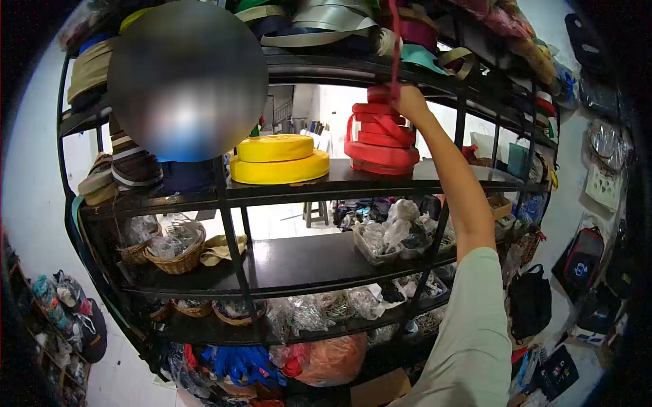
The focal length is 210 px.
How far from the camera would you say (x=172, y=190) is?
13.81 inches

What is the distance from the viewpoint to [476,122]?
1218 mm

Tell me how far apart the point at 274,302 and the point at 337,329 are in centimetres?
25.9

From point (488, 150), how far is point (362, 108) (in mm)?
1307

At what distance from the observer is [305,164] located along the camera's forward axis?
0.41 metres

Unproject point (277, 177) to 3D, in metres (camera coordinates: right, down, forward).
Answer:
(-0.089, -0.069, 0.396)

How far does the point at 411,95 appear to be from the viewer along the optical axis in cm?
36.1

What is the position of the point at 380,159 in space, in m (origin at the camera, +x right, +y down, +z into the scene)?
(0.129, -0.124, 0.458)

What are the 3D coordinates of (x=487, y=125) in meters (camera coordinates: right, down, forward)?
(1.367, -0.737, 1.230)

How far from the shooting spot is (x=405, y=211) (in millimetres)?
608

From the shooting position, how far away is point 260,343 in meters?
0.62

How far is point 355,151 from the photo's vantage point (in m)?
0.48

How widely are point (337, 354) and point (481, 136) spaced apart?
1.64m

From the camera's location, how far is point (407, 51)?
33.8 cm

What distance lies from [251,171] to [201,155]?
0.361 feet

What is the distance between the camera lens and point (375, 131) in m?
0.47

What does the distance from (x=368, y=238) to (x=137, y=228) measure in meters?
0.79
